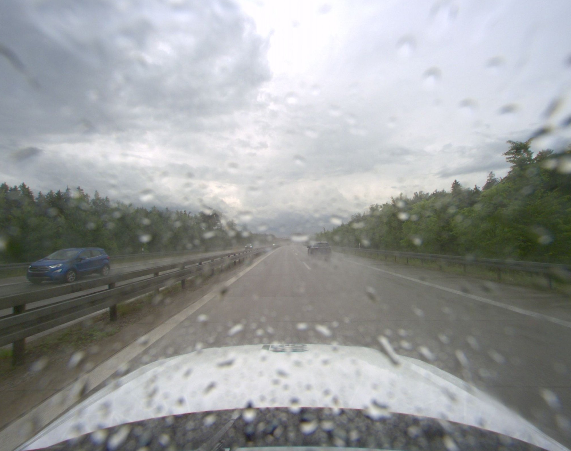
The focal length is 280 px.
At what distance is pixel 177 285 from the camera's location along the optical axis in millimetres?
10845

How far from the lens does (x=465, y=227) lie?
16.8m

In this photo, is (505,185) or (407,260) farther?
(407,260)

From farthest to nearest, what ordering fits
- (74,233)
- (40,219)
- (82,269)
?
(74,233) > (40,219) > (82,269)

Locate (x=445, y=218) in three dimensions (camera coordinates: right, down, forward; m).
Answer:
(11.54, -0.44, 20.31)

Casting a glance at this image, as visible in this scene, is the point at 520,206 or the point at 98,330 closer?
the point at 98,330

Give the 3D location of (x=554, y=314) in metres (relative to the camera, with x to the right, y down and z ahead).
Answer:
(5.33, 1.76, 5.51)

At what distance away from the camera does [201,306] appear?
21.7 feet

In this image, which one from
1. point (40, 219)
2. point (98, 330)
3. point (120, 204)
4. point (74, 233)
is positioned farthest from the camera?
point (120, 204)

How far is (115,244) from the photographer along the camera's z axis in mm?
31928

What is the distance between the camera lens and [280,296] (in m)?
7.70

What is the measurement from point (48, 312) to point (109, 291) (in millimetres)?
1321

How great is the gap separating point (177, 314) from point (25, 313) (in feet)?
8.80

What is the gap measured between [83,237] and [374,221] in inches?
1254

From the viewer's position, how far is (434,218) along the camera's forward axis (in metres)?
22.6

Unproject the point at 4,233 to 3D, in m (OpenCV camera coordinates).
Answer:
(-19.36, 0.58, 18.58)

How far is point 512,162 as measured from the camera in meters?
13.5

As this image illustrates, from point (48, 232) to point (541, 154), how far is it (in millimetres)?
32372

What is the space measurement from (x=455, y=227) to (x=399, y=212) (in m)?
9.36

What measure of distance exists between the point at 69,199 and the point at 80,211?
1.33m

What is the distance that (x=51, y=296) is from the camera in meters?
4.07

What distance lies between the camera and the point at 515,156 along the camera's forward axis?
13.5m

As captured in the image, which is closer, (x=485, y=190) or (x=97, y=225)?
(x=485, y=190)
